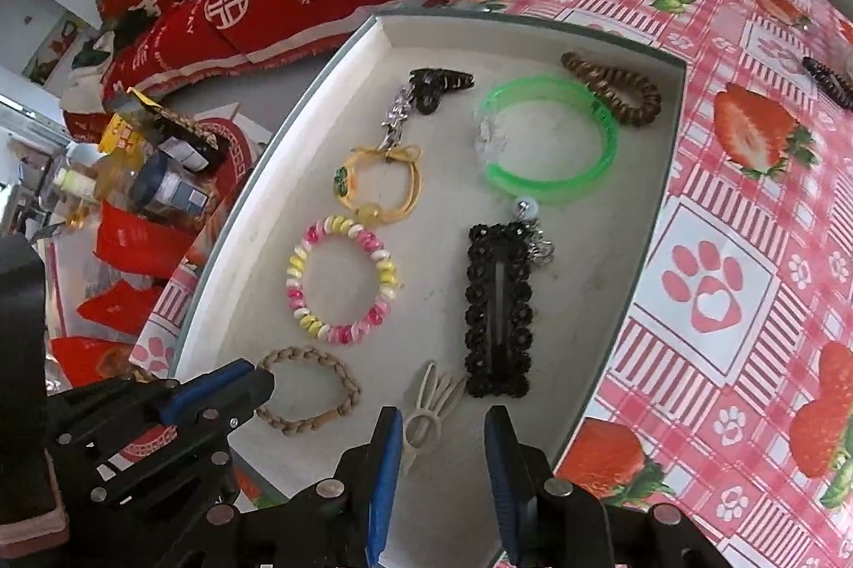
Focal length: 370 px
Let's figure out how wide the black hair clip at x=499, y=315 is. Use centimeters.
approx. 2.8 centimetres
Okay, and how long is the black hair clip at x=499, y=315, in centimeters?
approx. 7.9 centimetres
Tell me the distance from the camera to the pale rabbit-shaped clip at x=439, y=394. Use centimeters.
approx. 16.9 centimetres
